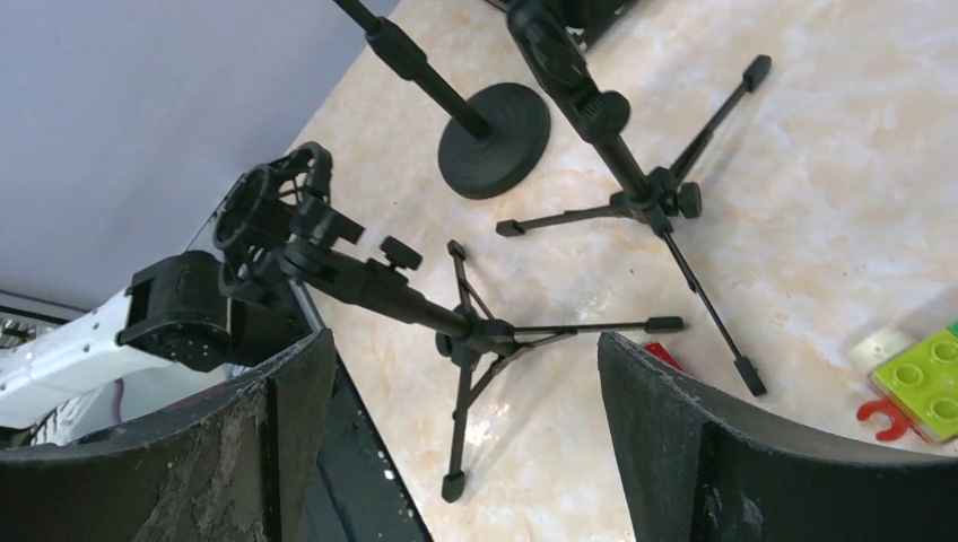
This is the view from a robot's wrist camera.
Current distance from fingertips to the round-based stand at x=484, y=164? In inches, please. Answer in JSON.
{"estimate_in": 11.3}

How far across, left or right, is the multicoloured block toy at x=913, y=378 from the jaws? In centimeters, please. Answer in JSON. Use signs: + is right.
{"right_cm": 18.1}

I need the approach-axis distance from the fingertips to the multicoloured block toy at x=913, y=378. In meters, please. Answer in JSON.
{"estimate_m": 0.013}

